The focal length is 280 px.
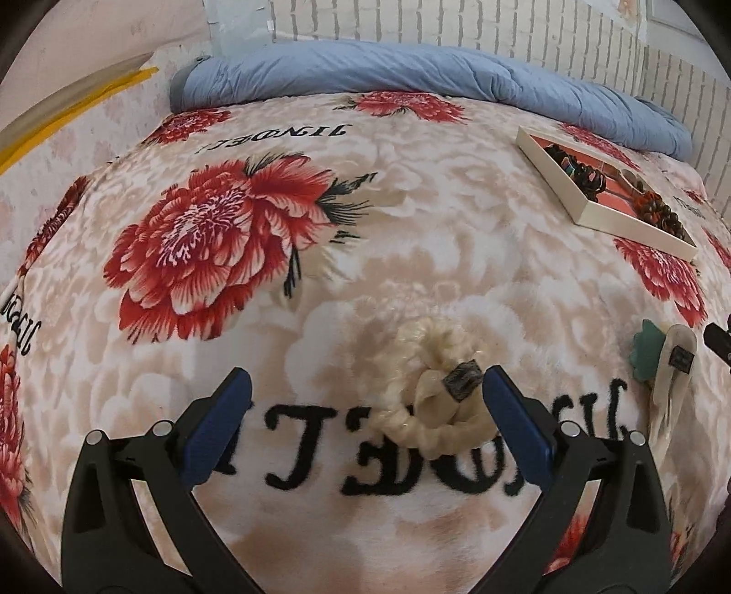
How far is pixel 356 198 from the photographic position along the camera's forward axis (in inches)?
10.03

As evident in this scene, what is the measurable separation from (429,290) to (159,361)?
194 millimetres

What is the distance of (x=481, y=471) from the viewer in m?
0.11

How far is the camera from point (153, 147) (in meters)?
0.44

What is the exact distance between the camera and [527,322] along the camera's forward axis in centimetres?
16.9

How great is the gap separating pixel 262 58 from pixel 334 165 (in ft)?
1.96

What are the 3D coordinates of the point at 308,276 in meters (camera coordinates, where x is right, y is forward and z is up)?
(-0.040, 0.195, 0.010)

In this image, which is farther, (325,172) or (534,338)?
(325,172)

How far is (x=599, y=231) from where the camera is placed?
24.2cm

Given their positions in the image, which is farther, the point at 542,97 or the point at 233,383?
the point at 542,97

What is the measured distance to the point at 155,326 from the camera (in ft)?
0.56

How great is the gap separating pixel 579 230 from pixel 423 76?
59.4 cm

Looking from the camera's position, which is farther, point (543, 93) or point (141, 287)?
point (543, 93)

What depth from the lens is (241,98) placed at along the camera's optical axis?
602 millimetres

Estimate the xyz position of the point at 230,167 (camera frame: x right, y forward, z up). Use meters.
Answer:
(-0.180, 0.320, 0.164)

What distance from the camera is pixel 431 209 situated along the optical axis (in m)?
0.25

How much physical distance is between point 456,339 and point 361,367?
0.180 feet

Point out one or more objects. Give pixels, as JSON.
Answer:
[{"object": "cream braided hair tie", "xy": [430, 389]}]
